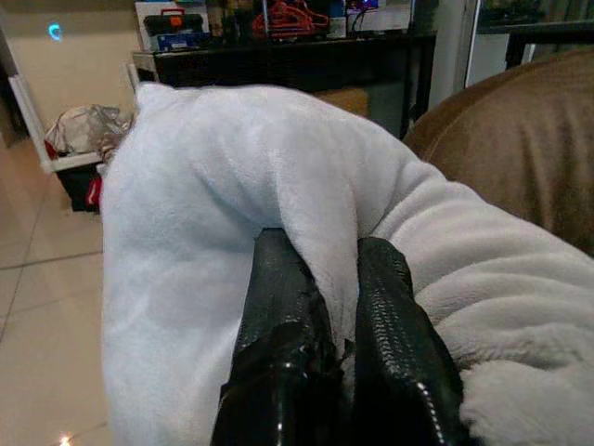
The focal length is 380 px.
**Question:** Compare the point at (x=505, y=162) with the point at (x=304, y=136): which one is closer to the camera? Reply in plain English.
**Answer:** Measured from the camera, the closer of the point at (x=505, y=162) and the point at (x=304, y=136) is the point at (x=304, y=136).

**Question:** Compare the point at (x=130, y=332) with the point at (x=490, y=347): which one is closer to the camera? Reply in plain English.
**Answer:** Measured from the camera, the closer of the point at (x=130, y=332) and the point at (x=490, y=347) is the point at (x=490, y=347).

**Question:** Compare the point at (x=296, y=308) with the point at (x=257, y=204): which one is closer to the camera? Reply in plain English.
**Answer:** Measured from the camera, the closer of the point at (x=296, y=308) and the point at (x=257, y=204) is the point at (x=296, y=308).

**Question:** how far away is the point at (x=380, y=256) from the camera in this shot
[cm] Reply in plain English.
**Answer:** Along the camera's viewing axis, the point at (x=380, y=256) is 7.3 centimetres out.

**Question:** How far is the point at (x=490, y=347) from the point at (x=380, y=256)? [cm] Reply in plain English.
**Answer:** The real-world distance between the point at (x=490, y=347) and the point at (x=380, y=256) is approximately 2.6 centimetres.

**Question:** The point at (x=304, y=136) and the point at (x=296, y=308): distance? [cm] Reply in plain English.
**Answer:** A string stretched from the point at (x=304, y=136) to the point at (x=296, y=308) would measure 4.3 centimetres.

